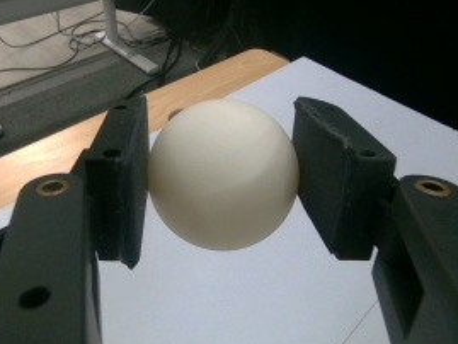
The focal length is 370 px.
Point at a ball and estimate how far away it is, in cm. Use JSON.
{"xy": [223, 176], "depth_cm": 9.9}
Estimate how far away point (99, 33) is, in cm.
218.8
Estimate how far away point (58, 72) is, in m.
1.895
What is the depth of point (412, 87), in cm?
117.9
